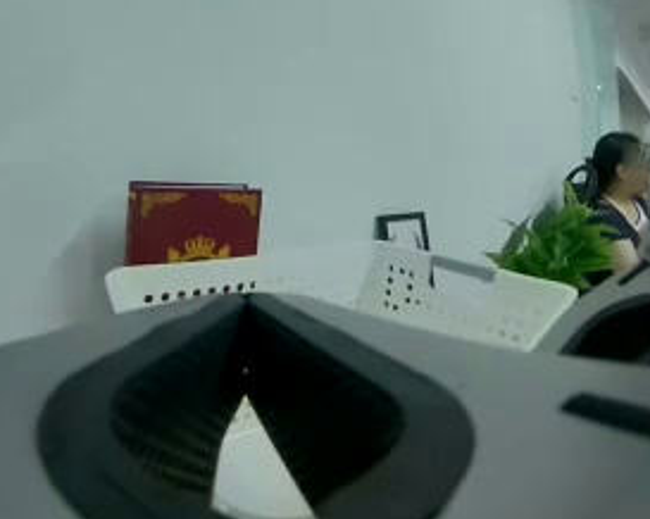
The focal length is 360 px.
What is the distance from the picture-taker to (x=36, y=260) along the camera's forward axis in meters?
0.42

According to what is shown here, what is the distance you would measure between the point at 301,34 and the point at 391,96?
0.27m

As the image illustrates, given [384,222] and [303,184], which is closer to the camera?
[303,184]

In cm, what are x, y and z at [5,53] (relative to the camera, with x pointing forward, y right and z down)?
(30.4, -42.6, -24.3)

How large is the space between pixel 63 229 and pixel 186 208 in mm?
198

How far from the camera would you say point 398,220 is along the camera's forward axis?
82.4 centimetres

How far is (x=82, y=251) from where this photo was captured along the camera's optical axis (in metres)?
0.46

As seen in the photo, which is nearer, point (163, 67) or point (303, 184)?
point (163, 67)

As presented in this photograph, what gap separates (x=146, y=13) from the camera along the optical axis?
15.75 inches

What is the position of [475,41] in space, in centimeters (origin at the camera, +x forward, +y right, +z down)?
(91.9, 47.6, -59.5)

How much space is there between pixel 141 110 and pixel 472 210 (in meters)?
0.91

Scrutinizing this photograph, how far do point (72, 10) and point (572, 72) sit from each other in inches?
80.81

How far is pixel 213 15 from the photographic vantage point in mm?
463

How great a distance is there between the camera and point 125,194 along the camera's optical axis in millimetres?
471

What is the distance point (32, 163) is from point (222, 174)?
0.29 meters

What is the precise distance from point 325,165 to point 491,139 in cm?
65.4

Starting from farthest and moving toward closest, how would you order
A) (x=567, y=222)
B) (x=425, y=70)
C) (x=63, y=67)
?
1. (x=425, y=70)
2. (x=567, y=222)
3. (x=63, y=67)

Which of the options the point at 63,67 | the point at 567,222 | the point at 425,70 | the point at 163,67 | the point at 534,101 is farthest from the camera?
the point at 534,101

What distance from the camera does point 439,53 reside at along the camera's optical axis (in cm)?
82.4

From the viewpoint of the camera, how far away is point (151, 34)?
1.364 feet

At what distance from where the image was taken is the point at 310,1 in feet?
1.85

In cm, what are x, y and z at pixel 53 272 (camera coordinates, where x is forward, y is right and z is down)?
(44.1, -37.7, 4.6)

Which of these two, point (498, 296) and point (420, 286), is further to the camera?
point (420, 286)
